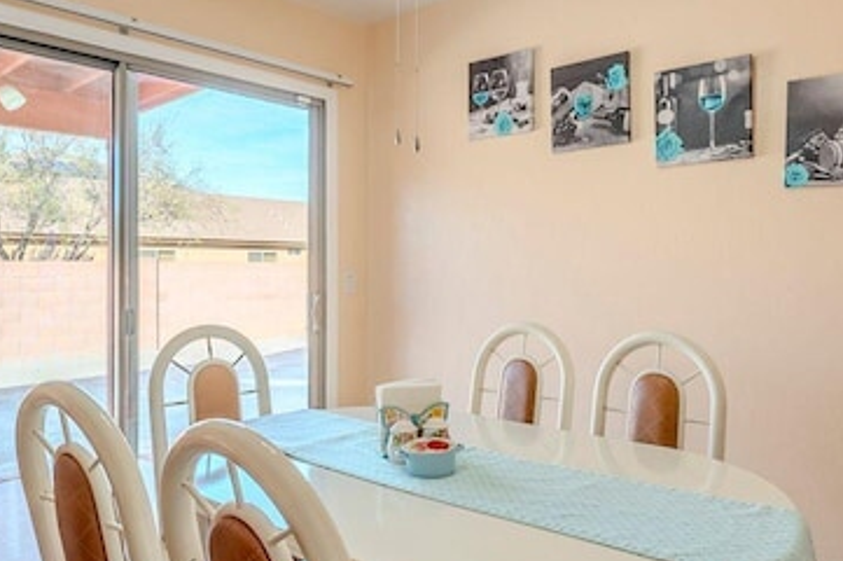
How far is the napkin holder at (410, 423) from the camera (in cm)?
158.8
